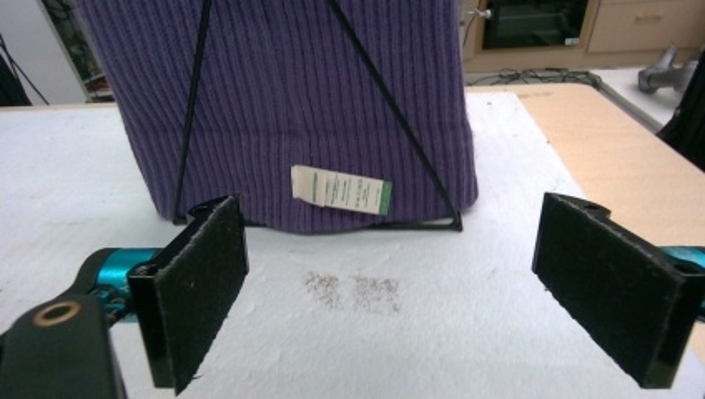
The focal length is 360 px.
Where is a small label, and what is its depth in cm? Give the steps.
Position in the image: (340, 190)
Opposite edges: (292, 182), (390, 200)
Size in the image = √((390 − 292)² + (200 − 182)²) = 100 px
Physical size ≈ 5.9 cm
Distance = focal length × physical size / size in the image = 360 × 5.9 / 100 = 21.2 cm
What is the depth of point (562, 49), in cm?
231.8
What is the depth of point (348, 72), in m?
0.184
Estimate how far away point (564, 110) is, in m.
0.395
